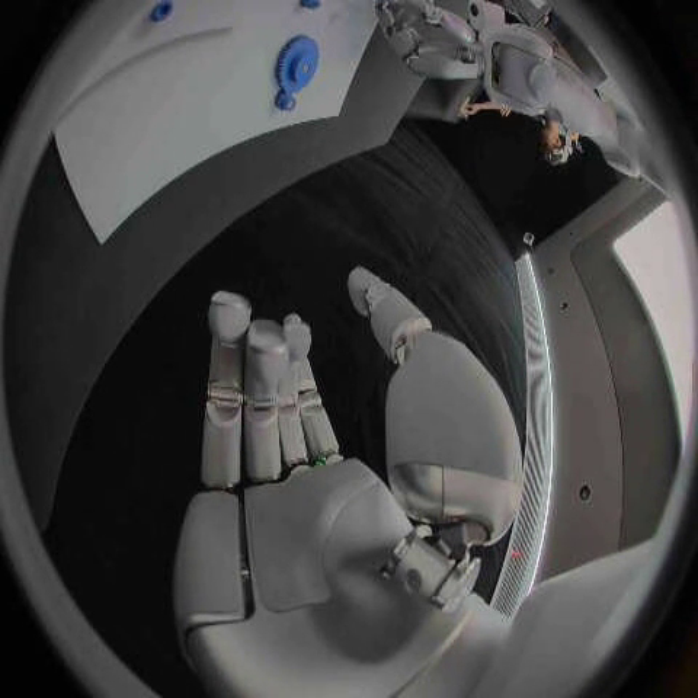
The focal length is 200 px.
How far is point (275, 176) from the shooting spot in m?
0.28

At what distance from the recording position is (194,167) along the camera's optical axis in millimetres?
139

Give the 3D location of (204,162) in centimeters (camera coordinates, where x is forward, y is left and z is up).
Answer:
(14.6, 15.4, 16.5)

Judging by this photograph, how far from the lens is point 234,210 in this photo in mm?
251

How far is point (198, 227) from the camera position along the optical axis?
0.20 m

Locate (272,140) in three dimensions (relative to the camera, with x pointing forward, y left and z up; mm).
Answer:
(211, 103, 240)

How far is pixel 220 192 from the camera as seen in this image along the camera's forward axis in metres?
0.20

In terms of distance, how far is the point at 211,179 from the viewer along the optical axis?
6.80 inches

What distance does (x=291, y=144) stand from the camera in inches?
9.86

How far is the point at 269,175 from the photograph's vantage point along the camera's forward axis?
265 mm

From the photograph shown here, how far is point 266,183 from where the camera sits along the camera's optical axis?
27.5cm

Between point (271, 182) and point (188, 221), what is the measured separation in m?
0.16

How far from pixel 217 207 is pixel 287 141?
13.8cm

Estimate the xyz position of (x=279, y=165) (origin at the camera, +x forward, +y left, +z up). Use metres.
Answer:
(0.267, 0.108, 0.248)
